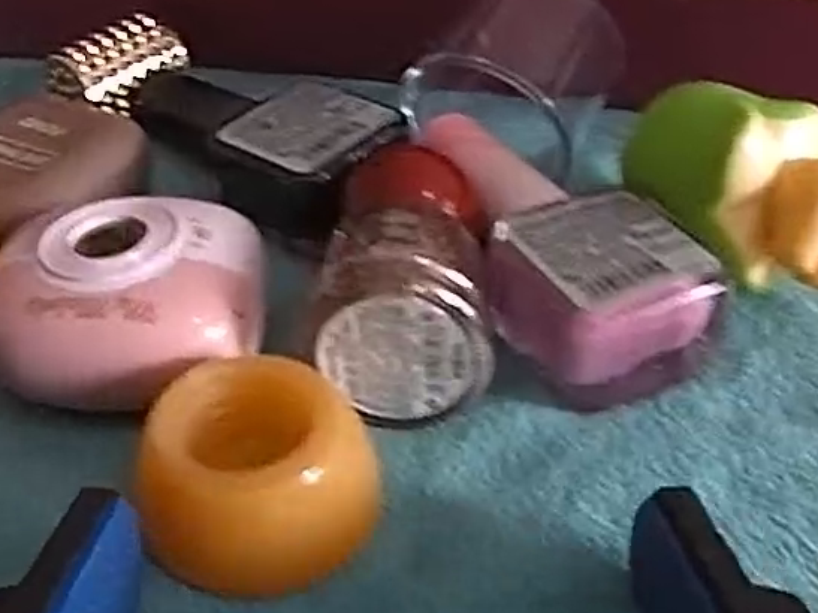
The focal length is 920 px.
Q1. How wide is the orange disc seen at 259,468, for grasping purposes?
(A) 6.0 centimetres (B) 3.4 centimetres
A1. B

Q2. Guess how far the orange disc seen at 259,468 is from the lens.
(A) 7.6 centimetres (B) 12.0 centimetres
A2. B

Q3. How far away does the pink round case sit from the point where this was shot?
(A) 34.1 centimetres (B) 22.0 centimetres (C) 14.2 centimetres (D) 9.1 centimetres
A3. C

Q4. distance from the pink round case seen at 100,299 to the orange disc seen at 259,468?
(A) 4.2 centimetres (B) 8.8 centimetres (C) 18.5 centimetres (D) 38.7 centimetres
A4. A

